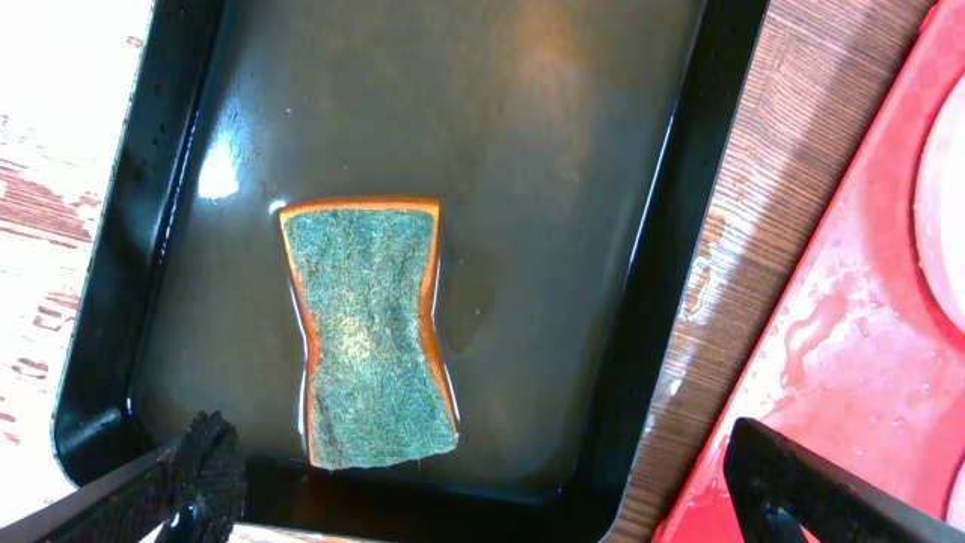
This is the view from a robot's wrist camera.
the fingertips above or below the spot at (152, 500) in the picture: above
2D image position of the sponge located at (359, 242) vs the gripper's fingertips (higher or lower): higher
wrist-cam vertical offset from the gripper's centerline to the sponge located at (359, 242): 0.9 cm up
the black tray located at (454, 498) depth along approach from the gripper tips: 6.9 cm
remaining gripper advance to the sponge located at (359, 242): 8.1 cm
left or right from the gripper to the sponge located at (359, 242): left
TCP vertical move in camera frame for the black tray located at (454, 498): down
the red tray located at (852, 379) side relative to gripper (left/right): right
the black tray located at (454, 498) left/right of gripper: left
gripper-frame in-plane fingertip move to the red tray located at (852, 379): 18.9 cm right; 8.5 cm down
